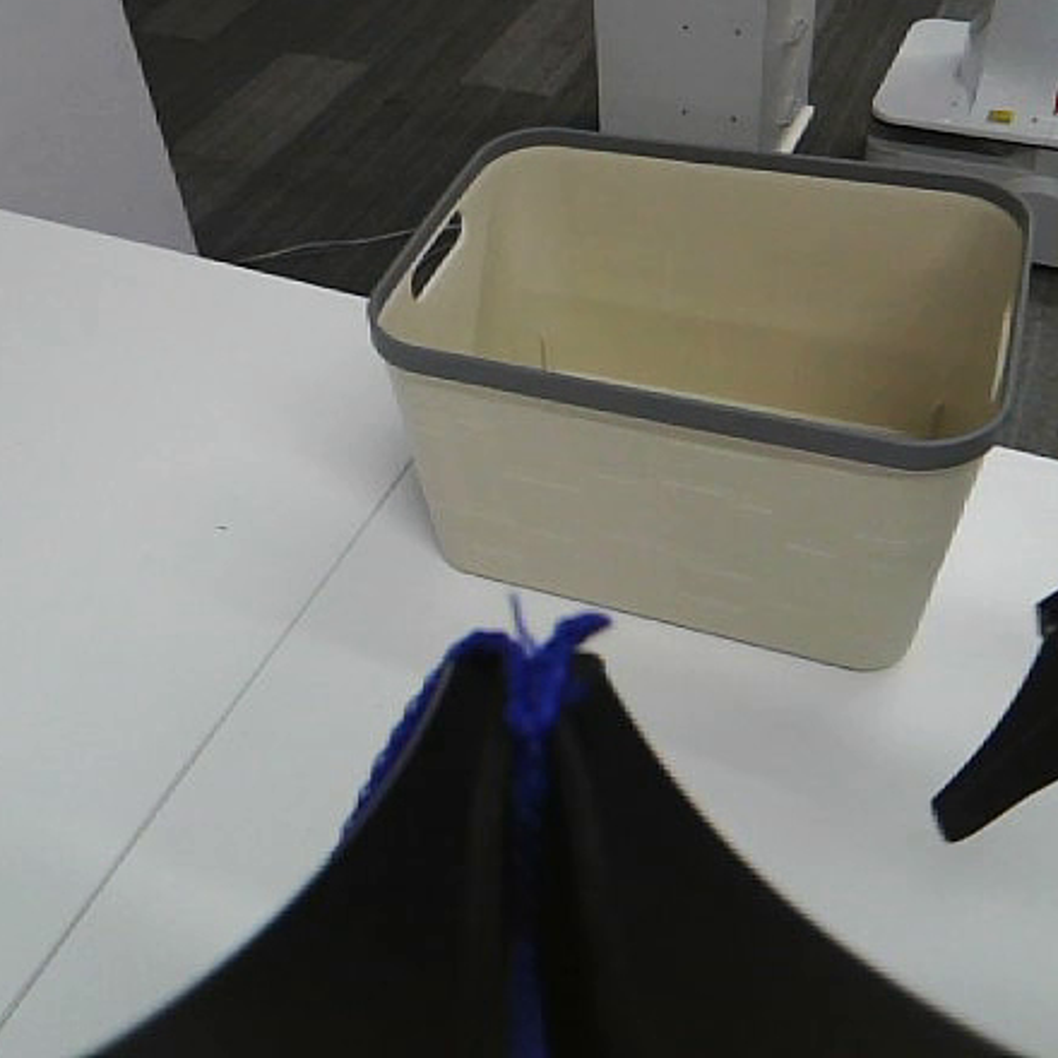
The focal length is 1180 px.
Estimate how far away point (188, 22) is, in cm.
311.1
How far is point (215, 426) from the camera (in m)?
0.933
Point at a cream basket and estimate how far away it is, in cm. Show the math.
Location: (667, 518)
Edges: (371, 297), (991, 443)
Span in pixels = sqrt((991 - 371)^2 + (443 - 297)^2) = 637 px
Real span: about 35.6 cm
Depth = focal length * real span / span in pixels = 1180 * 35.6 / 637 = 65.9 cm
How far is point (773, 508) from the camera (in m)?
0.650
